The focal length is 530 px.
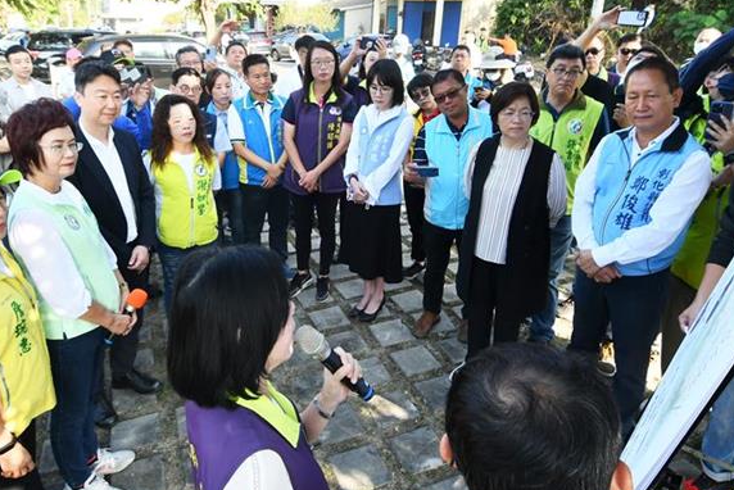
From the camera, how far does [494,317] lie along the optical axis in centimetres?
344

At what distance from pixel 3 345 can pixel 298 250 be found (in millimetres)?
2937

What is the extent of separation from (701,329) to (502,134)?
1.95 metres

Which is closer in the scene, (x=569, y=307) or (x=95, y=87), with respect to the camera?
(x=95, y=87)

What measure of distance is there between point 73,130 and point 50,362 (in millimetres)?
1059

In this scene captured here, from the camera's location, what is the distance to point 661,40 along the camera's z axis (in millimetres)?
18117

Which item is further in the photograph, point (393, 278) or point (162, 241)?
point (393, 278)

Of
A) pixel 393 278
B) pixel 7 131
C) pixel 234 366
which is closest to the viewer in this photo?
pixel 234 366

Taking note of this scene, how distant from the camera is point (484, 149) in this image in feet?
10.3

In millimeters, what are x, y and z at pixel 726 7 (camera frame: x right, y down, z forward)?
(11200, -7458, 16707)

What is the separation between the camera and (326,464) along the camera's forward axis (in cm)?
280

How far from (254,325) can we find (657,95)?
2244 millimetres

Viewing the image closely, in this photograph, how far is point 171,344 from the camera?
1.27m

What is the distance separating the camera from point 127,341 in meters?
3.22

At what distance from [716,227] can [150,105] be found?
437 centimetres

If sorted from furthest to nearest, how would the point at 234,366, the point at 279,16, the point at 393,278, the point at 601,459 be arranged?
1. the point at 279,16
2. the point at 393,278
3. the point at 234,366
4. the point at 601,459

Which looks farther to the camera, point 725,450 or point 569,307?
point 569,307

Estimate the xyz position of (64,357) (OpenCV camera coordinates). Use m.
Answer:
(-1.28, 0.47, 2.22)

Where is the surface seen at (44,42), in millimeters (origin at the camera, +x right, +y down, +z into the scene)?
(-10893, -6820, 16960)

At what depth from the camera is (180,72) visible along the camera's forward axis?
424 centimetres

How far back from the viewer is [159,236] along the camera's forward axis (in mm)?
3376

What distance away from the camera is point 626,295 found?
274 centimetres

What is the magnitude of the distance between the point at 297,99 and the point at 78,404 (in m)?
2.72
